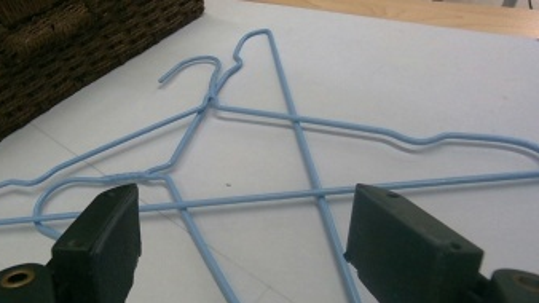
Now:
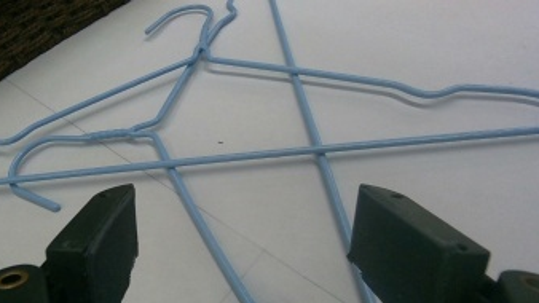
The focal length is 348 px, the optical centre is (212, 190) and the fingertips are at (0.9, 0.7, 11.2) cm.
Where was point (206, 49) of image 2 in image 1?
[215, 98]
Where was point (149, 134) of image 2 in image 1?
[162, 177]
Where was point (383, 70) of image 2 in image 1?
[377, 119]
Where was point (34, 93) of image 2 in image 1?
[56, 137]
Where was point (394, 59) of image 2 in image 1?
[387, 108]
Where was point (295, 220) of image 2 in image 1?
[298, 259]
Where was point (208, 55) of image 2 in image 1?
[216, 103]
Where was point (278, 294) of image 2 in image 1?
out of view
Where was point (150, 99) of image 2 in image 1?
[164, 144]
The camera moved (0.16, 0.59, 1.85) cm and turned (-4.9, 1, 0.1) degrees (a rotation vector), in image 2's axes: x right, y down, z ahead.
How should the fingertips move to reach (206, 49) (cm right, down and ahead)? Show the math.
Same point in image 1: (215, 98)
Lens distortion: small
Without the rotation = (215, 98) rotated by (4.9, -1, -0.1) degrees = (209, 65)
Shift in y = 65 − 49 = 16 px
Pixels from centre = 65 − 190 = -125 px
Depth = (focal length × move down − pixels from centre × move ahead) ÷ shift = (348 × 0.59 − (-125) × 1.85) ÷ 16 = (205.32 − (-231.25)) ÷ 16 = 436.57 ÷ 16 = 27.3 cm
Right of the camera = (x − centre x) × depth ÷ focal length = (206 − 212) × 27.3 ÷ 348 = -0.5 cm
Down from the camera = (y − centre y) × depth ÷ focal length = (49 − 190) × 27.3 ÷ 348 = -11.1 cm
Offset = (right, down, depth) − fingertips = (-0.5, -11.1, 27.3) − (0.9, 0.7, 11.2) = (-1.4, -11.8, 16.1) cm
Between the fingers? no
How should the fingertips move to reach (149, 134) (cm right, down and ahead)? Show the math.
Same point in image 1: (162, 177)
Lens distortion: small
Without the rotation = (162, 177) rotated by (4.9, -1, -0.1) degrees = (155, 147)
Shift in y = 147 − 134 = 13 px
Pixels from centre = 147 − 190 = -43 px
Depth = (focal length × move down − pixels from centre × move ahead) ÷ shift = (348 × 0.59 − (-43) × 1.85) ÷ 13 = (205.32 − (-79.55)) ÷ 13 = 284.87 ÷ 13 = 21.9 cm
Right of the camera = (x − centre x) × depth ÷ focal length = (149 − 212) × 21.9 ÷ 348 = -4.0 cm
Down from the camera = (y − centre y) × depth ÷ focal length = (134 − 190) × 21.9 ÷ 348 = -3.5 cm
Offset = (right, down, depth) − fingertips = (-4.0, -3.5, 21.9) − (0.9, 0.7, 11.2) = (-4.9, -4.2, 10.7) cm
Between the fingers? no
